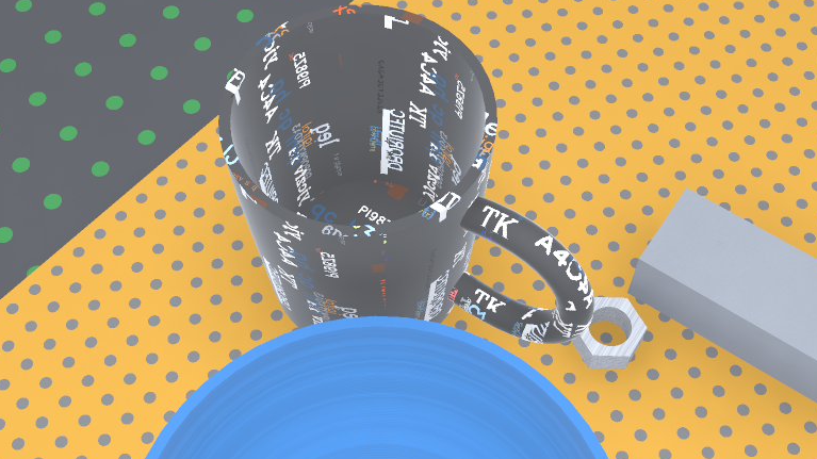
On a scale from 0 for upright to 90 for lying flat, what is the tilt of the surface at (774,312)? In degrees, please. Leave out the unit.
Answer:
90
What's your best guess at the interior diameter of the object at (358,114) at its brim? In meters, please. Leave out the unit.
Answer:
0.07
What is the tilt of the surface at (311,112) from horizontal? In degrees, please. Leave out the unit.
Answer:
86
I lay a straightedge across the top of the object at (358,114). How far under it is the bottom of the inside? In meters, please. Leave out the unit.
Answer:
0.08
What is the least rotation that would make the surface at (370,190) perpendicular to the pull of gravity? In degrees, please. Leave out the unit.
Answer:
0
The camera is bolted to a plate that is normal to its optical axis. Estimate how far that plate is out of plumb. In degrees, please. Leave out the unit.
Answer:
61
